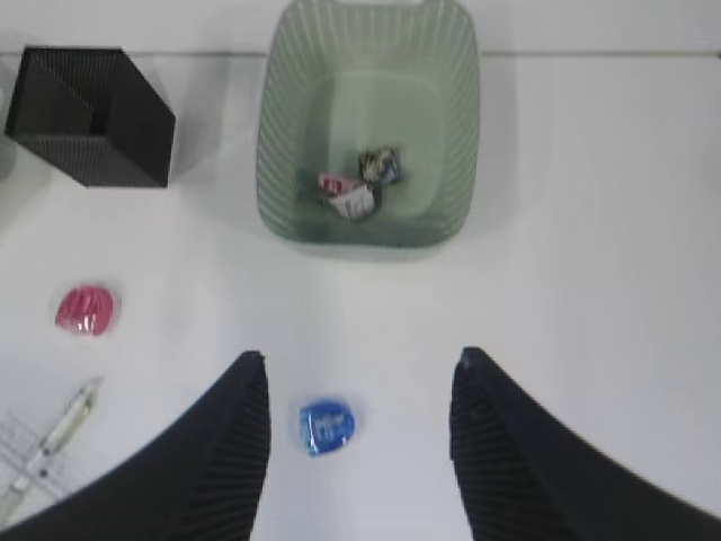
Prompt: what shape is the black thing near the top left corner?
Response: it's boxy, like a block with flat sides and a rectangular face.

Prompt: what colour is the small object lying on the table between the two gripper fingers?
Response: it's blue, with some white on it.

Prompt: Distance of the basket near x=282, y=135 from the lens?
Response: 44.8 cm

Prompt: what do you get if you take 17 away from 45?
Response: 28

Prompt: distance between the spot near x=327, y=426 and the spot at x=24, y=312?
Response: 26.8 cm

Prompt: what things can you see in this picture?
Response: there's a green bin with a few small items in it, a black box, a small red object, a small blue object, a pen-like object and the dark gripper fingers.

Prompt: Let me know the depth of the spot near x=327, y=426.
Response: 40.9 cm

